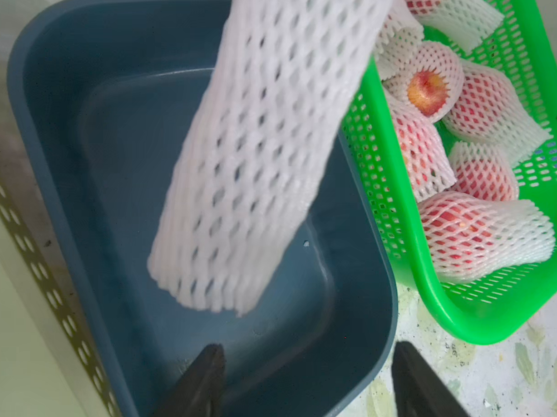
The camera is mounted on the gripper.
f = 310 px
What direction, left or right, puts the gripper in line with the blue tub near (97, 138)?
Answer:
Left, judging by the image.
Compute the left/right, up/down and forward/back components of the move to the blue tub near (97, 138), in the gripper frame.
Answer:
It's 0.139 metres to the left, 0.027 metres up and 0.129 metres forward in the gripper's frame.
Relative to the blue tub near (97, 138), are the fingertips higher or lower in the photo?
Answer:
In the photo, the fingertips appear lower than the blue tub near (97, 138).
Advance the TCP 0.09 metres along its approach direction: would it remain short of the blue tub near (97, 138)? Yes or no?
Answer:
yes
